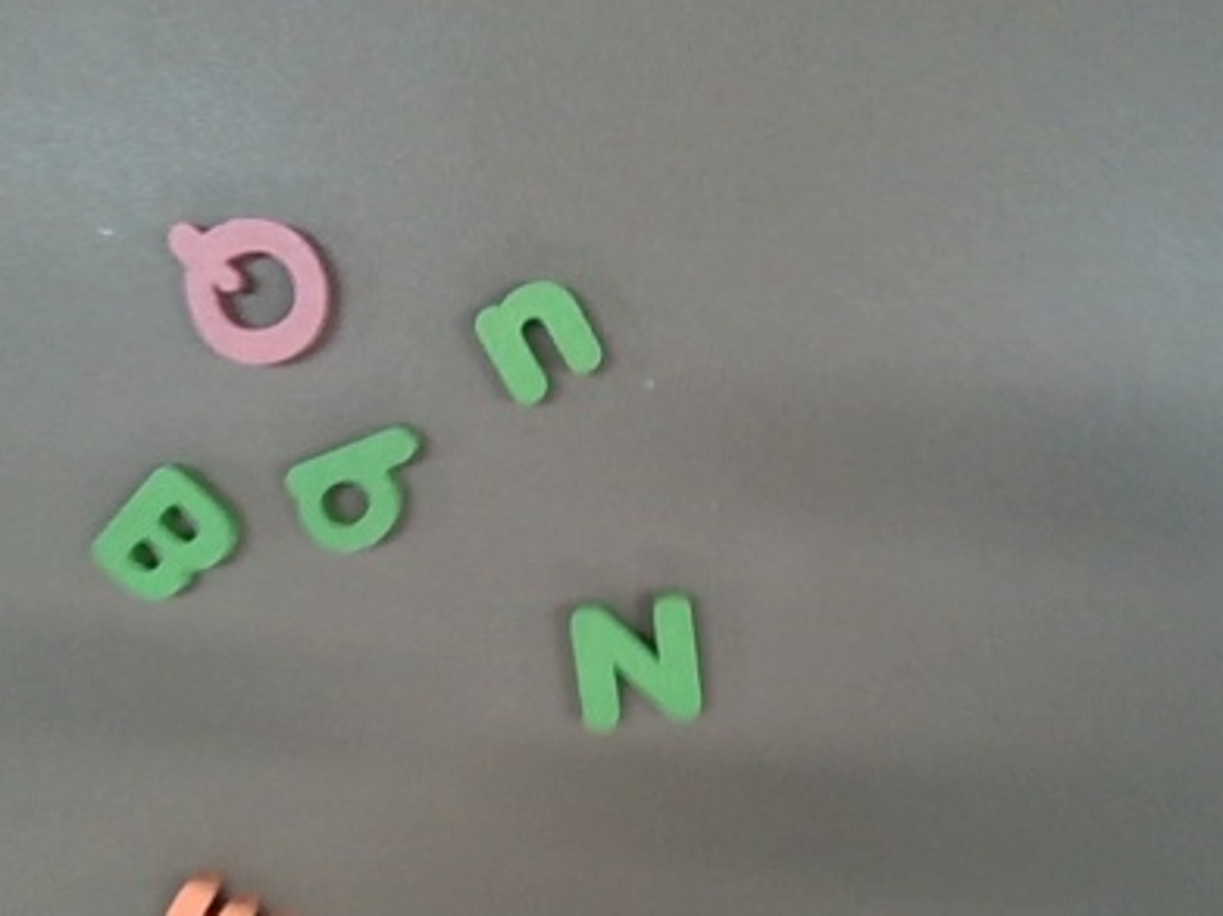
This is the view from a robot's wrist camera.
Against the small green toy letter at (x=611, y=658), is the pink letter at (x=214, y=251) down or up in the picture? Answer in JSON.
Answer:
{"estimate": "up"}
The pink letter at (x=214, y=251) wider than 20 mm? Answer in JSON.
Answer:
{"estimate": true}
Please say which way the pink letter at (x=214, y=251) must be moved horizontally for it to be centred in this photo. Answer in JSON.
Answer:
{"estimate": "right"}
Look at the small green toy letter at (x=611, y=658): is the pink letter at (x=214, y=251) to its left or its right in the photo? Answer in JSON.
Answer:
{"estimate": "left"}
